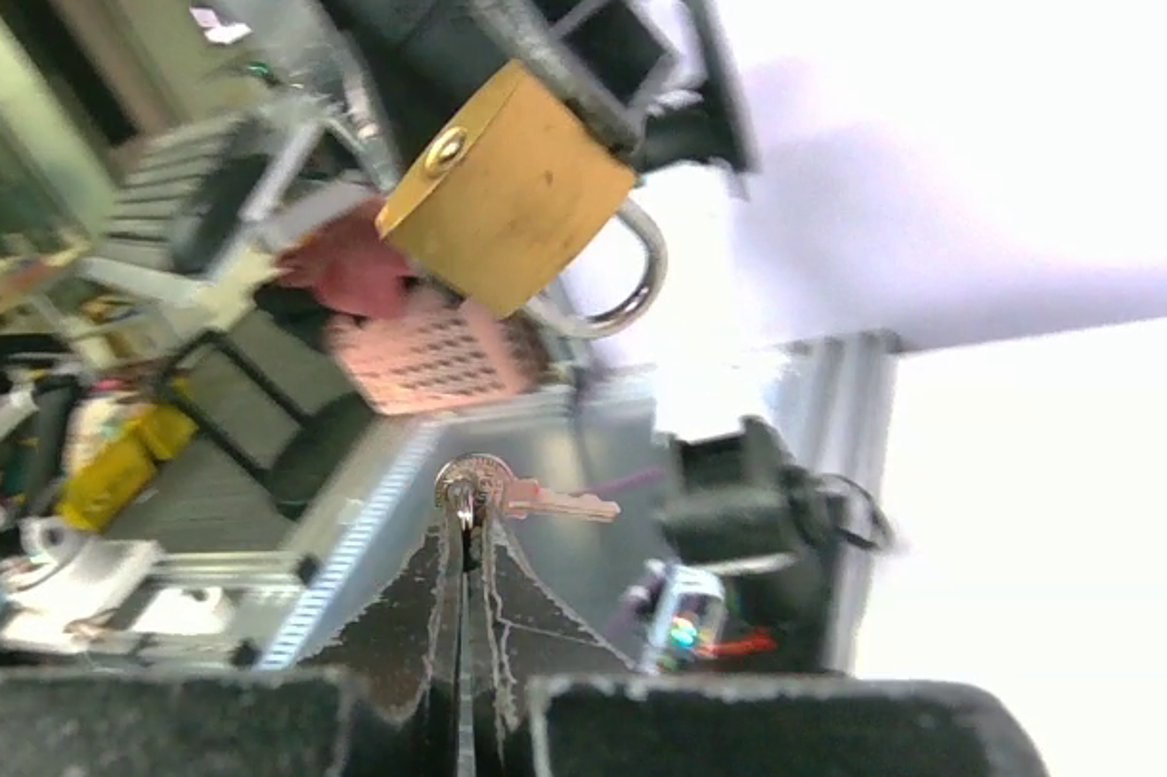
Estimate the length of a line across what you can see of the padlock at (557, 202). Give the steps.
Actual size ≈ 3.4 cm
Endpoints: (474, 298), (604, 150)
Size in pixels = √((604 − 474)² + (298 − 150)²) = 197 px
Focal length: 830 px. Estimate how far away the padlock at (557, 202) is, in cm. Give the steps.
Distance = focal length × actual size ÷ size in pixels = 830 × 3.4 ÷ 197 = 14.3 cm
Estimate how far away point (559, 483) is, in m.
0.77
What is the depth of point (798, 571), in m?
0.49
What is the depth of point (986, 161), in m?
0.61
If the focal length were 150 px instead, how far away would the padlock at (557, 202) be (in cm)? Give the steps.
Distance = focal length × actual size ÷ size in pixels = 150 × 3.4 ÷ 197 = 2.6 cm
